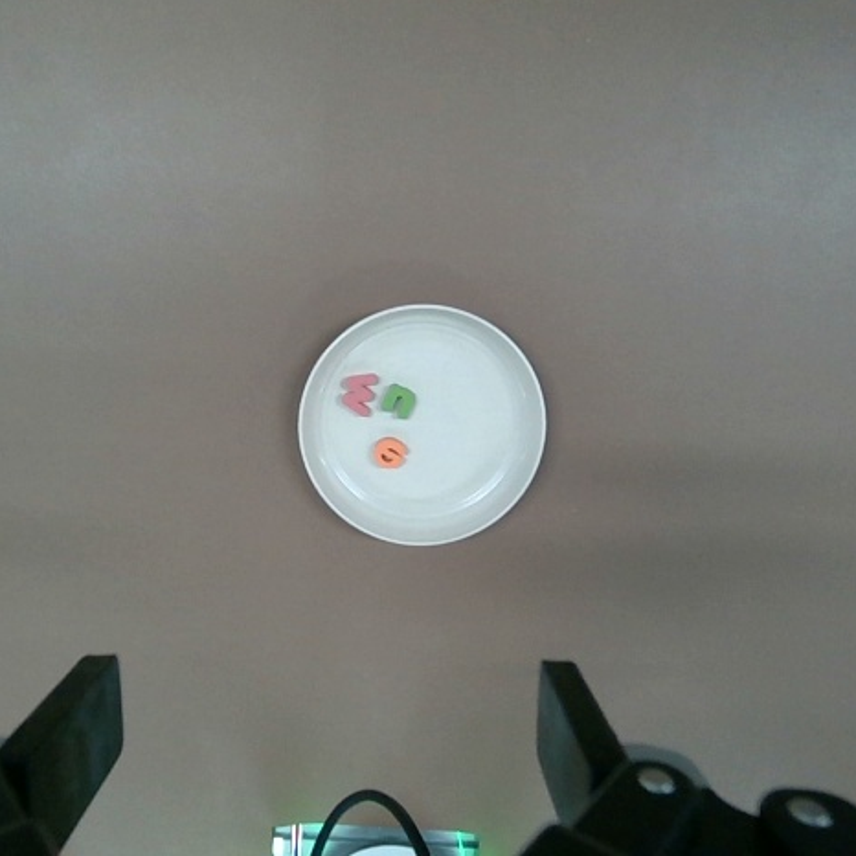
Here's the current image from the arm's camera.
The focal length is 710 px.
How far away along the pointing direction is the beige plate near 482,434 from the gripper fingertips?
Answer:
Approximately 43.1 centimetres
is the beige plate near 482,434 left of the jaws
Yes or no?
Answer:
No
